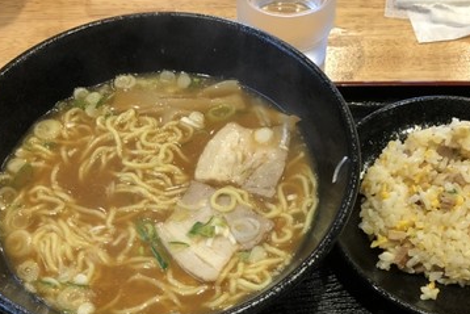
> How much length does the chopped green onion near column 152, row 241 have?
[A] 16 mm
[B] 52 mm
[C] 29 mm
C
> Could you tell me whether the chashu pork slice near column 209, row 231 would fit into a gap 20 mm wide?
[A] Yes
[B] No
B
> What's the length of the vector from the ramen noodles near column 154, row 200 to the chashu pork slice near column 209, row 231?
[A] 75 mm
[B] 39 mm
B
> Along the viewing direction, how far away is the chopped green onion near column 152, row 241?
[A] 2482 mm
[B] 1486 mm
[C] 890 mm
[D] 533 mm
D
